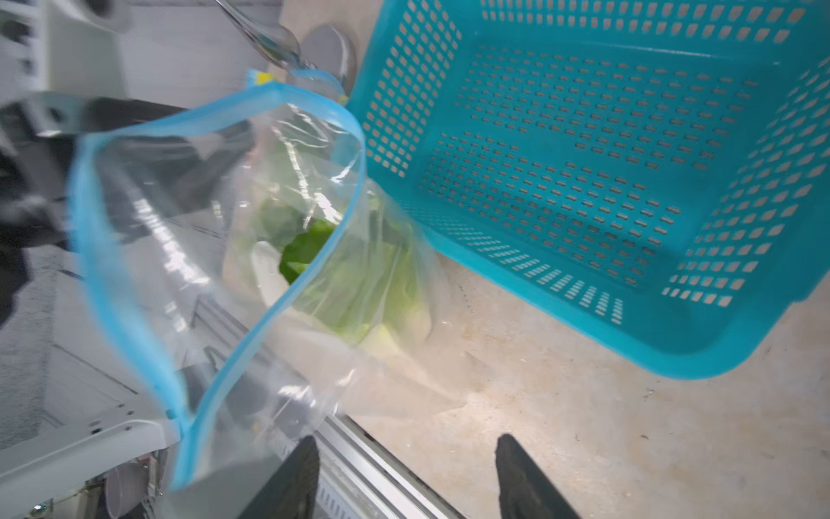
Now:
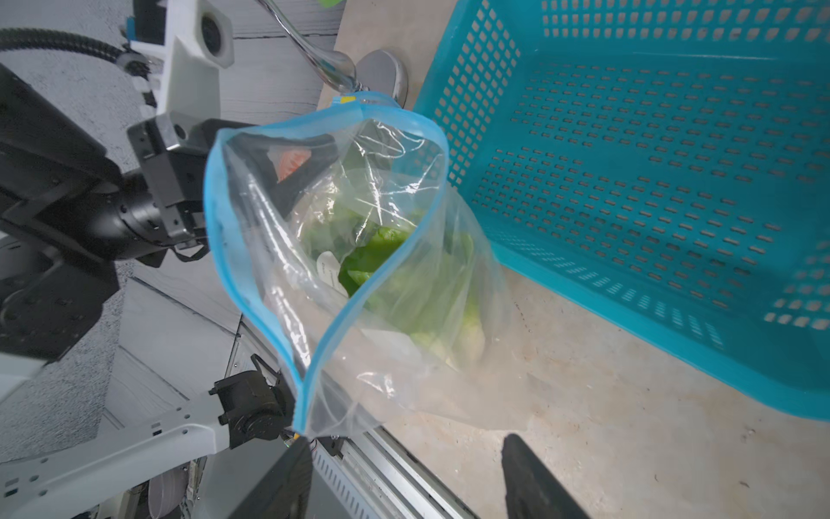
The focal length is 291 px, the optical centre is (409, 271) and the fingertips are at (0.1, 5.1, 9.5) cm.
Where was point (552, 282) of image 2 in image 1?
[482, 267]
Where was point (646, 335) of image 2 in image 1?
[556, 316]
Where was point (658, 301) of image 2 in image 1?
[578, 280]
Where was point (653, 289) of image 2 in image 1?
[576, 269]
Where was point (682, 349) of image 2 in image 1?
[583, 328]
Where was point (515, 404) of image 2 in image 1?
[458, 381]
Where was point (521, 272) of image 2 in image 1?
[455, 259]
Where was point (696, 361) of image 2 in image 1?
[595, 338]
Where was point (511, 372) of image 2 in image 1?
[455, 351]
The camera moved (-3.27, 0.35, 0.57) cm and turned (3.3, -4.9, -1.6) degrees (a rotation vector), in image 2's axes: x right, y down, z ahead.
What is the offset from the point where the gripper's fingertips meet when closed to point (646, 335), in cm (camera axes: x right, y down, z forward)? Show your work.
Same point in image 1: (556, 316)
Lens distortion: small
With the camera's turn undone = (556, 316) rotated by (-3.3, 4.9, 1.6) degrees = (589, 341)
Disparity in x = 589 - 646 = -57 px
Pixels from centre = 589 - 409 = 180 px
Depth = (focal length * move right - pixels from centre * move ahead) / disparity = (291 * (-3.27) - 180 * 0.57) / (-57) = (-951.57 - 102.6) / (-57) = -1054.17 / (-57) = 18.5 cm
Right of the camera ≈ 15.1 cm
Down from the camera ≈ 3.8 cm
From the fingertips = (right, down, depth) - fingertips = (15.1, 3.8, 18.5) - (0.1, 5.1, 9.5) = (15.0, -1.3, 9.0) cm
Would the fingertips close on that exact spot? no
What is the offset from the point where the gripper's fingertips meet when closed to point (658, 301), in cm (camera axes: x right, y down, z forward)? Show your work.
Same point in image 1: (578, 280)
Lens distortion: small
With the camera's turn undone = (578, 280) rotated by (-3.3, 4.9, 1.6) degrees = (613, 303)
Disparity in x = 613 - 658 = -45 px
Pixels from centre = 613 - 409 = 204 px
Depth = (focal length * move right - pixels from centre * move ahead) / disparity = (291 * (-3.27) - 204 * 0.57) / (-45) = (-951.57 - 116.28) / (-45) = -1067.85 / (-45) = 23.7 cm
Right of the camera ≈ 20.3 cm
Down from the camera ≈ 2.3 cm
From the fingertips = (right, down, depth) - fingertips = (20.3, 2.3, 23.7) - (0.1, 5.1, 9.5) = (20.2, -2.8, 14.2) cm
Would the fingertips close on that exact spot? no
